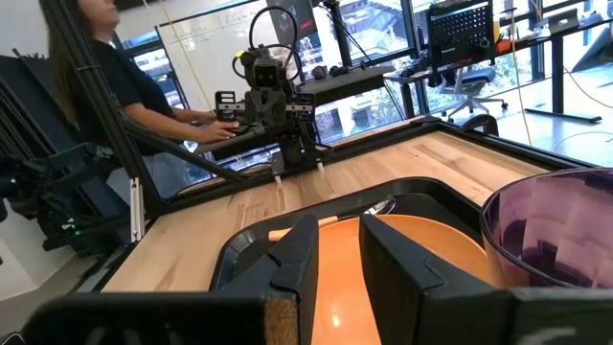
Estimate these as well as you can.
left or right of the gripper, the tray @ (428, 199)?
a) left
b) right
b)
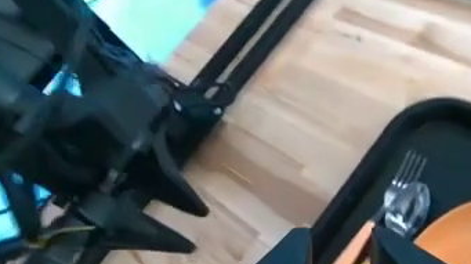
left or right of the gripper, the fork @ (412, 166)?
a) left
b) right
b)
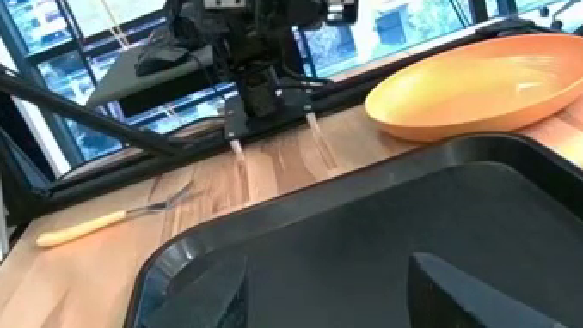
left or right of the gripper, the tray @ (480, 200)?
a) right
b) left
a)
